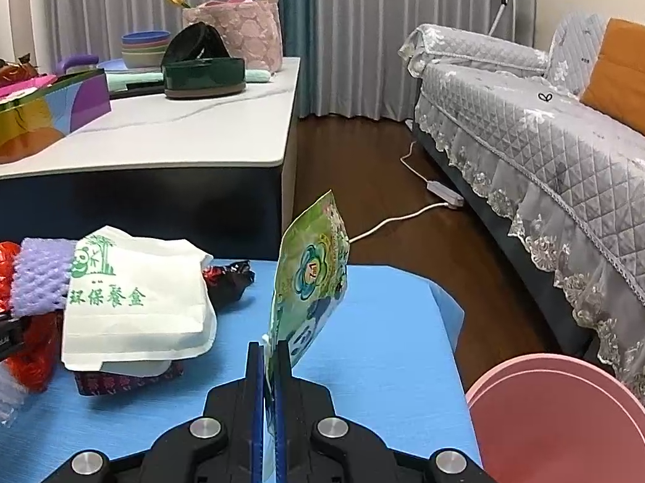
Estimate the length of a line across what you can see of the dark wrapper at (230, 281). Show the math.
Actual size ≈ 3.0 cm
Opposite edges: (226, 266), (236, 302)
Size in pixels = √((236 - 226)² + (302 - 266)²) = 37 px
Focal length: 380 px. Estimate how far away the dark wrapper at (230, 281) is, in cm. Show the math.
Depth = focal length · actual size / size in pixels = 380 · 3.0 / 37 = 30.8 cm
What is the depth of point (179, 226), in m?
0.349
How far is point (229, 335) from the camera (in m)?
0.284
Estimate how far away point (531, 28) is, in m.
1.463
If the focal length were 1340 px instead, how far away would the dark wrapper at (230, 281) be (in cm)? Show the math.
Depth = focal length · actual size / size in pixels = 1340 · 3.0 / 37 = 108.6 cm
